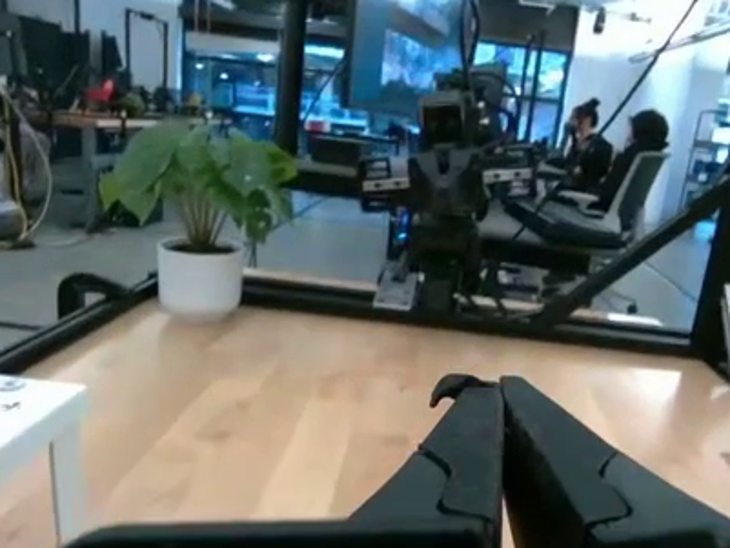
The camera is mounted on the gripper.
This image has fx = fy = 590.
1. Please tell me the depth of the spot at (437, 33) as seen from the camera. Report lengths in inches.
The camera is 58.0 in from the spot at (437, 33).
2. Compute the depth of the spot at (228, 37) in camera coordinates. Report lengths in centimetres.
Approximately 519.7 cm.
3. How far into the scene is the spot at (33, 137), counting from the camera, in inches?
Maybe 175.1 in.
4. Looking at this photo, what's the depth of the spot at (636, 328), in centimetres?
About 76.9 cm.
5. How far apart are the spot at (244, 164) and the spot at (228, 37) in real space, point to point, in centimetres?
Just about 503.1 cm.
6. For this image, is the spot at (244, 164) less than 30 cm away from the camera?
No
